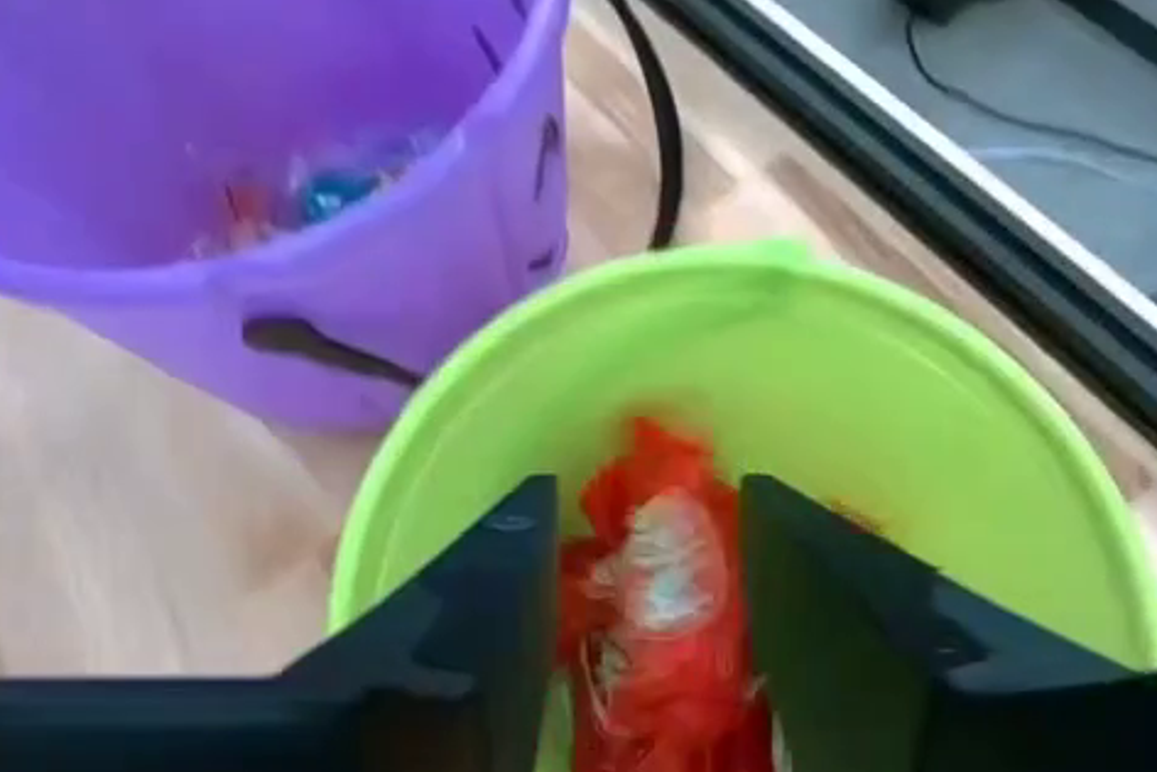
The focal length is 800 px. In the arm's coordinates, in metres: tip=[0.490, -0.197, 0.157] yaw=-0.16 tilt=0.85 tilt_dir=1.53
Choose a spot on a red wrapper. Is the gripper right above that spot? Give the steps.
Red wrapper: pixel (655, 557)
Going straight down, the gripper lands at: (689, 637)
Error right in the picture: about -0.007 m
Error up in the picture: about 0.018 m
Picture right, in the arm's axes = (cos(yaw), sin(yaw)) = (cos(-0.16), sin(-0.16)) = (0.987, -0.159)
Picture up, in the arm's axes = (-sin(yaw), cos(yaw)) = (0.159, 0.987)
Move = error right * picture right + error up * picture up = -0.007 * (0.987, -0.159) + 0.018 * (0.159, 0.987) = (-0.004, 0.019) m
Target = tip + move = (0.490, -0.197) + (-0.004, 0.019) = (0.486, -0.178) m
Length of the move = sqrt((-0.004)^2 + 0.019^2) = 0.019 m
Lined up (within 0.02 m)? 0.019 < 0.02, so yes
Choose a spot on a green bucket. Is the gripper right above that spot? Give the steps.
Green bucket: pixel (795, 437)
Going straight down, the gripper lands at: (689, 637)
Error right in the picture: about 0.032 m
Error up in the picture: about 0.054 m
Picture right, in the arm's axes = (cos(yaw), sin(yaw)) = (cos(-0.16), sin(-0.16)) = (0.987, -0.159)
Picture up, in the arm's axes = (-sin(yaw), cos(yaw)) = (0.159, 0.987)
Move = error right * picture right + error up * picture up = 0.032 * (0.987, -0.159) + 0.054 * (0.159, 0.987) = (0.040, 0.048) m
Target = tip + move = (0.490, -0.197) + (0.040, 0.048) = (0.530, -0.149) m
Length of the move = sqrt(0.040^2 + 0.048^2) = 0.062 m
Lined up (within 0.02 m)? 0.062 >= 0.02, so no
